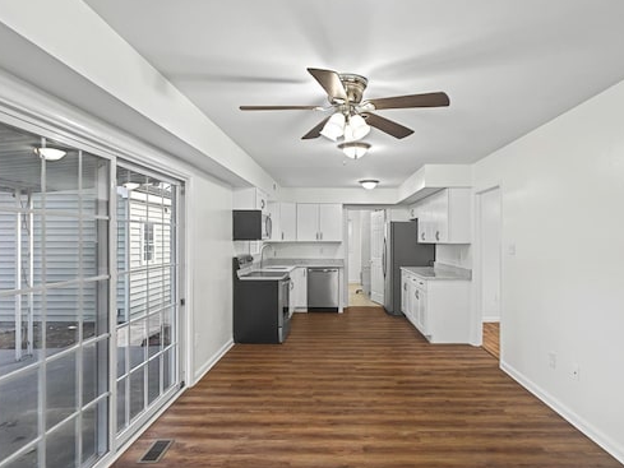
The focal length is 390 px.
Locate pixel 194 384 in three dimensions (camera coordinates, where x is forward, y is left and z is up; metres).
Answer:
(3.82, 1.14, -1.47)

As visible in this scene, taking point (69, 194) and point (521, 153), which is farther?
point (521, 153)

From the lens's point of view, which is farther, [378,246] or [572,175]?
[378,246]

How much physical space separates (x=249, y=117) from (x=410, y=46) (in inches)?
65.2

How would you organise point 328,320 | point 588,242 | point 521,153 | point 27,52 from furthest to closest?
point 328,320
point 521,153
point 588,242
point 27,52

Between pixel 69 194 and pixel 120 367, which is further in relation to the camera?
pixel 120 367

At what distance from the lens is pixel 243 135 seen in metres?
3.94

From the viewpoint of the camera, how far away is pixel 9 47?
1.54 metres

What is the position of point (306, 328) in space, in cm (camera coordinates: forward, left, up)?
(621, 7, -152)

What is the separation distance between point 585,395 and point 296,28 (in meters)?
3.14

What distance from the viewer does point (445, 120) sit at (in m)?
3.33

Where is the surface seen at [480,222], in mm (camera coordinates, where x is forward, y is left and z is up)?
(5071, -2256, 150)

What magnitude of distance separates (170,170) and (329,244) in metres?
5.14

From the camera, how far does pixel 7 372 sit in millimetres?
1801

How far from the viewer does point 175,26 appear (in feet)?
6.40

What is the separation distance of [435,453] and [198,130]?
2.91 meters

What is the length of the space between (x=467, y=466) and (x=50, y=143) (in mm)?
3029

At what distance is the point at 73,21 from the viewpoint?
1.72m

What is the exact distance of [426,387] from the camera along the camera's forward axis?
12.0ft

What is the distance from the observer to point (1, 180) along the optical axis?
5.89 feet

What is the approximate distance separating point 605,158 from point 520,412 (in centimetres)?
207

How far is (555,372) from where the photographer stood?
311cm

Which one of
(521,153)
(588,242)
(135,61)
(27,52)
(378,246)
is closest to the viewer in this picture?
(27,52)
